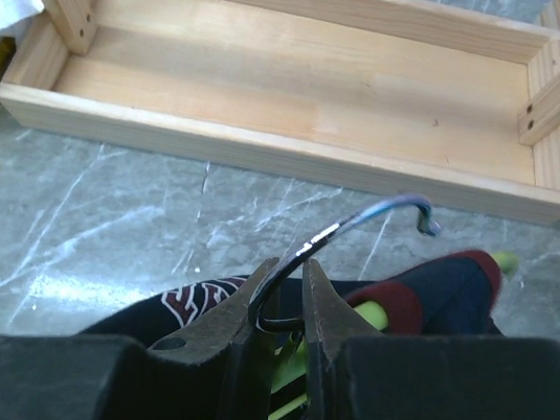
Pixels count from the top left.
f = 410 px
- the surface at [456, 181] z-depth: 38.8 centimeters
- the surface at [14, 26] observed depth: 38.5 centimeters
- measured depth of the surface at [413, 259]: 41.1 centimeters
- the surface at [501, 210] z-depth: 42.0 centimeters
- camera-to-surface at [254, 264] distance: 39.8 centimeters
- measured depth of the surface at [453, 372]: 3.2 centimeters
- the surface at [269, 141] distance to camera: 39.0 centimeters
